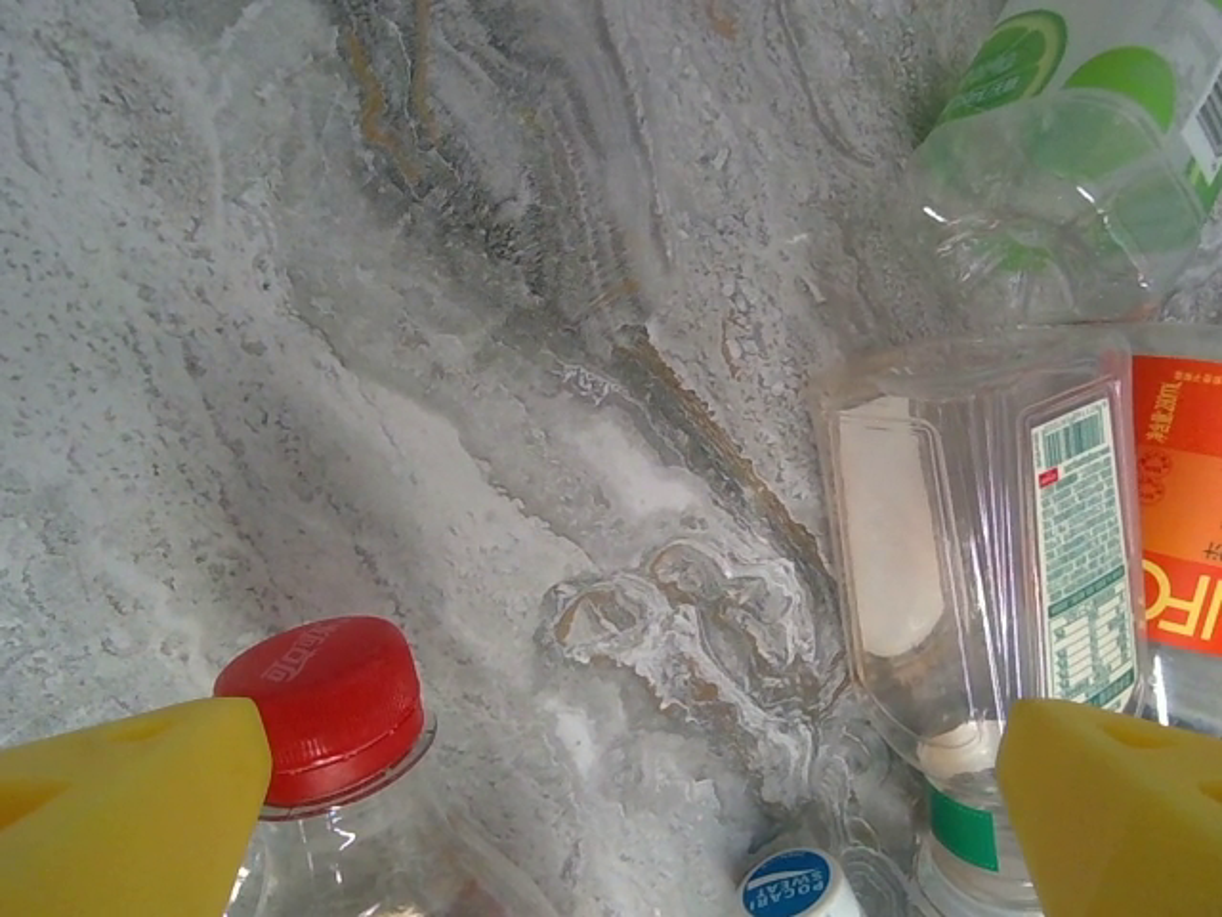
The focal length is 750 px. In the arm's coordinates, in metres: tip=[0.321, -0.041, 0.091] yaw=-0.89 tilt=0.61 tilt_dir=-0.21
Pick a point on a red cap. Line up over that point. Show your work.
Red cap: at (333, 686)
Spot straight below the gripper: (462, 599)
Gap right in the image: about -0.031 m
Gap up in the image: about 0.001 m
Image right, in the arm's axes = (cos(yaw), sin(yaw)) = (cos(-0.89), sin(-0.89)) = (0.629, -0.777)
Image up, in the arm's axes = (-sin(yaw), cos(yaw)) = (0.777, 0.629)
Move = gap right * image right + gap up * image up = -0.031 * (0.629, -0.777) + 0.001 * (0.777, 0.629) = (-0.019, 0.025) m
New position = tip + move = (0.321, -0.041) + (-0.019, 0.025) = (0.302, -0.016) m
Distance to move = sqrt((-0.019)^2 + 0.025^2) = 0.031 m
Lined up before moving (within 0.02 m)? 0.031 >= 0.02, so no
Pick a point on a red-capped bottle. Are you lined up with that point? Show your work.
Red-capped bottle: at (358, 835)
Spot straight below the gripper: (462, 599)
Gap right in the image: about -0.028 m
Gap up in the image: about -0.029 m
Image right, in the arm's axes = (cos(yaw), sin(yaw)) = (cos(-0.89), sin(-0.89)) = (0.629, -0.777)
Image up, in the arm's axes = (-sin(yaw), cos(yaw)) = (0.777, 0.629)
Move = gap right * image right + gap up * image up = -0.028 * (0.629, -0.777) + (-0.029) * (0.777, 0.629) = (-0.040, 0.004) m
New position = tip + move = (0.321, -0.041) + (-0.040, 0.004) = (0.281, -0.037) m
Distance to move = sqrt((-0.040)^2 + 0.004^2) = 0.040 m
Lined up (within 0.02 m)? 0.040 >= 0.02, so no
